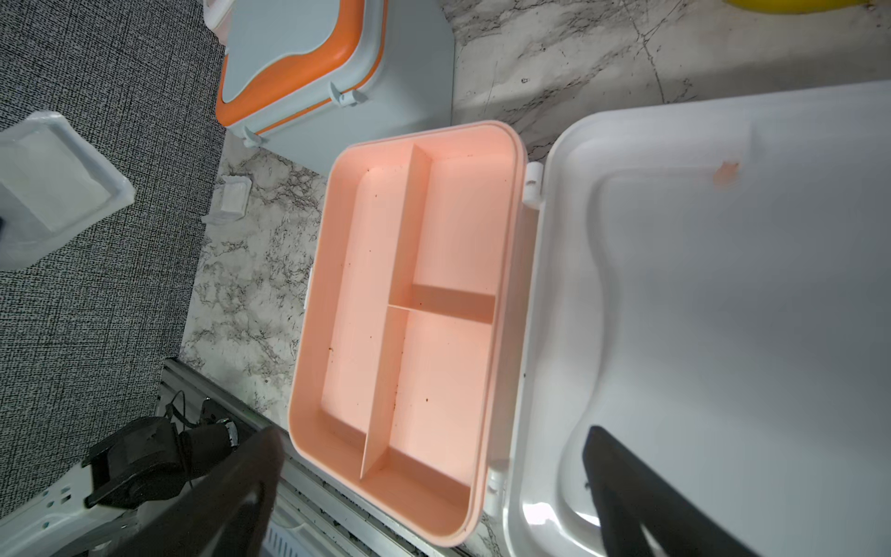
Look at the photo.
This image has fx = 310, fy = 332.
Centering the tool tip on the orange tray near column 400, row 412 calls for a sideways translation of 0.024 m to the left.
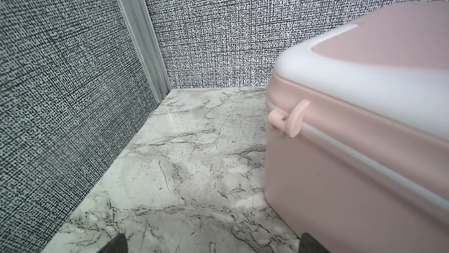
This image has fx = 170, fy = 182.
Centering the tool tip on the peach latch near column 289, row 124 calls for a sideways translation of 0.049 m to the right.
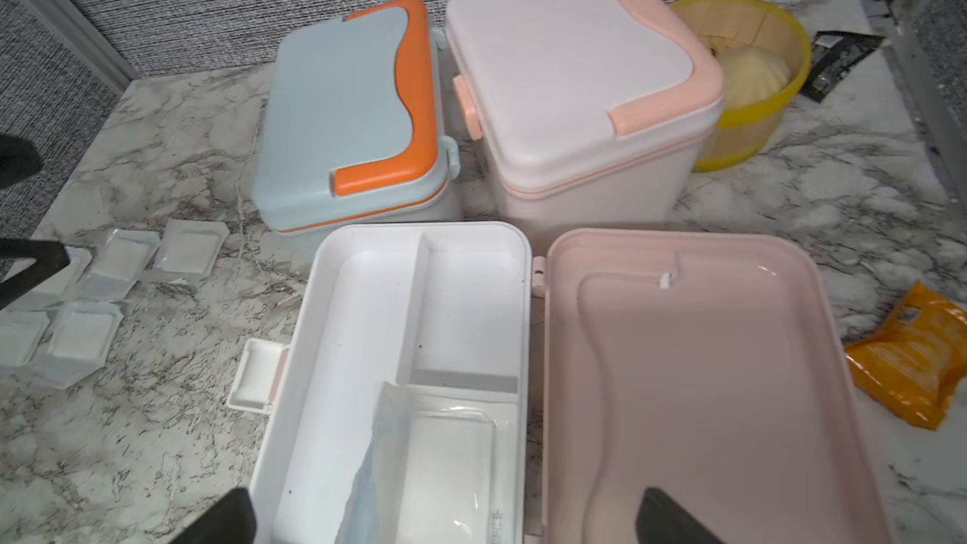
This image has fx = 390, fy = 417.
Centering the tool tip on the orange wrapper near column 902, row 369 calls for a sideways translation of 0.327 m to the right.
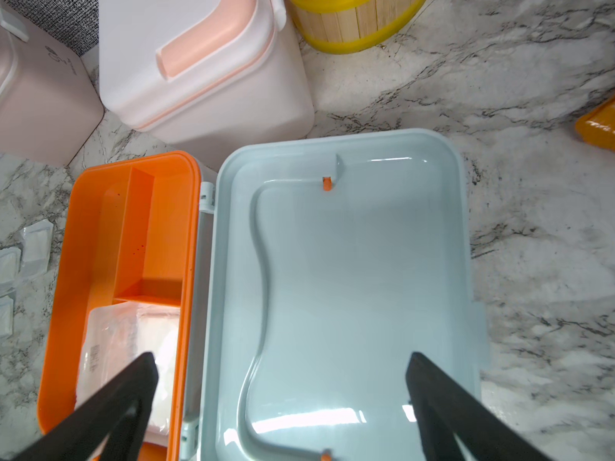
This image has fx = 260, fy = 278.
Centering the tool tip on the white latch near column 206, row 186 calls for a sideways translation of 0.057 m to the left.
